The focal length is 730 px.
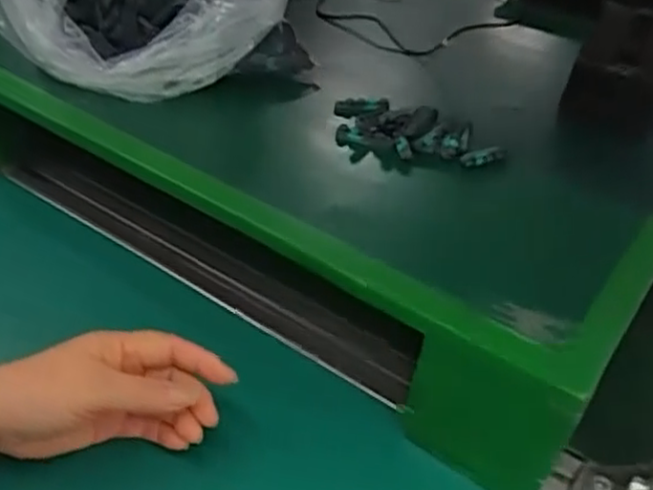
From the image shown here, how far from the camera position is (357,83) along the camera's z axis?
2.347 feet

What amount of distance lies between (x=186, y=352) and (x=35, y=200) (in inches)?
10.79

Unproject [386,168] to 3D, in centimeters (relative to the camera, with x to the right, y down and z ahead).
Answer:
(4.2, -5.3, 50.8)

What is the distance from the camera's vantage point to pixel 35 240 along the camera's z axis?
59.7 cm

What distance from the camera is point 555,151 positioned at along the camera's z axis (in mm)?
550

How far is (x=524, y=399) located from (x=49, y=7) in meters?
0.47

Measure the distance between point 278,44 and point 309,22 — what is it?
13.5 cm

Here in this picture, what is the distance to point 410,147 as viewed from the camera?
0.53 m

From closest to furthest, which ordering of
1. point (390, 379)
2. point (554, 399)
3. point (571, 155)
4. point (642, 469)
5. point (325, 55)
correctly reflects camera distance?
point (554, 399) → point (642, 469) → point (390, 379) → point (571, 155) → point (325, 55)

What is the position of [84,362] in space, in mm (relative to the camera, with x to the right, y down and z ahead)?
(-138, 67, 411)

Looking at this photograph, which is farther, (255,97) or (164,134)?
(255,97)

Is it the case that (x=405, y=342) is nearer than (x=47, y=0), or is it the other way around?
(x=405, y=342)

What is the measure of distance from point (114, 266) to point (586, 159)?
371 mm

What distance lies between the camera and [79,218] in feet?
2.01

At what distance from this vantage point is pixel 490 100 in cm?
69.8

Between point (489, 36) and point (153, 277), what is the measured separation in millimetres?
349

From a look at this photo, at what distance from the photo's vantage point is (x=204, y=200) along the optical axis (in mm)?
468

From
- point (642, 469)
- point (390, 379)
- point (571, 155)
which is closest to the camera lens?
point (642, 469)

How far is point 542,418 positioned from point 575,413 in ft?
0.06

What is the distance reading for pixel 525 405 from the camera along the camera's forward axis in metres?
0.39

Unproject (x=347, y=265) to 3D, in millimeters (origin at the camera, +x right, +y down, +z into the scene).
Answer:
(12, 12, 428)

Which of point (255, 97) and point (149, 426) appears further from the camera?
point (255, 97)

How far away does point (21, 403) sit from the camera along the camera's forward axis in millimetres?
389
